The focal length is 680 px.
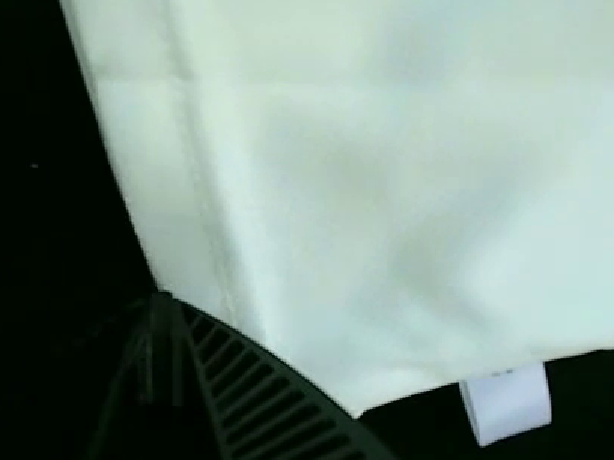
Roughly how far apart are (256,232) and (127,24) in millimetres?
52

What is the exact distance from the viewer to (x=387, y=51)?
0.154m

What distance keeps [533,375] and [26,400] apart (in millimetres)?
128

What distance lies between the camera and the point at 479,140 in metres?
0.163

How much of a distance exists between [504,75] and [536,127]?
1.5 cm

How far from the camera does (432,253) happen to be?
16.3cm

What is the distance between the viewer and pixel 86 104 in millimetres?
139

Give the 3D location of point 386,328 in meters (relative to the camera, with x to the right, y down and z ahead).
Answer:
(0.019, 0.023, 0.165)

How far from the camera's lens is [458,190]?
6.40 inches

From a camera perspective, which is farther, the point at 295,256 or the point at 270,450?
the point at 295,256

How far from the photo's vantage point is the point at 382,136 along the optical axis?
0.512ft

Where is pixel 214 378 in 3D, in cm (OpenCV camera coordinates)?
(-1.5, 2.4, 11.0)

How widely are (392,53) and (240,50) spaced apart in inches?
1.37

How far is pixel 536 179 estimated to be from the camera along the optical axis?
0.169 meters

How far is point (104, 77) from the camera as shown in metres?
0.138

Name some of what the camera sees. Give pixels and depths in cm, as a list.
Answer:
- small white tag (506, 405): 17.9 cm
